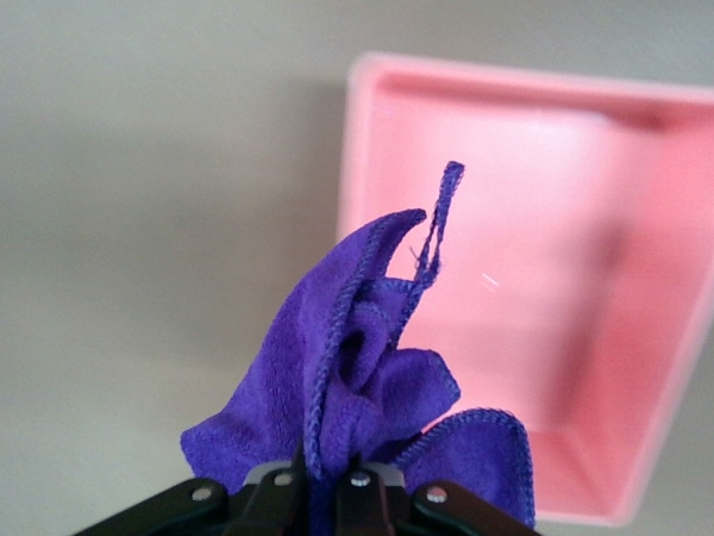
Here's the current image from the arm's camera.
Question: Range to pixel x=562, y=462?
Answer: approx. 16.1 inches

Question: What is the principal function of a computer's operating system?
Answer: An operating system manages the computer's hardware and provides services for the programs that run on it.

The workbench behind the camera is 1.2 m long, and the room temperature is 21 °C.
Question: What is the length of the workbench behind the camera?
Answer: The workbench behind the camera is 1.2 m long.

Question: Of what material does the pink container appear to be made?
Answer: The pink container appears to be made of plastic.

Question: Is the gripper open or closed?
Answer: Closed on the item

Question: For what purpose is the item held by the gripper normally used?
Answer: It is normally used for wiping and cleaning surfaces.

